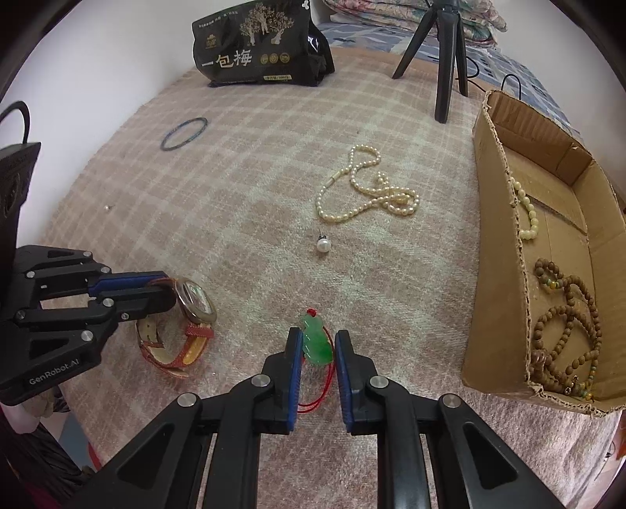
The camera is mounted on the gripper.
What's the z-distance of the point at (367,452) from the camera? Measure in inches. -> 4.0 inches
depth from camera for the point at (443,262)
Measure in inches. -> 5.5 inches
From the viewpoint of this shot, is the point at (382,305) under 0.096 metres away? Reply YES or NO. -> NO
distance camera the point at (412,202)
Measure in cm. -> 15.9 centimetres
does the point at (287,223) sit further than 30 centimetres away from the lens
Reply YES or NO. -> NO
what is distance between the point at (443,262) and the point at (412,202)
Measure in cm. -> 5.0 centimetres
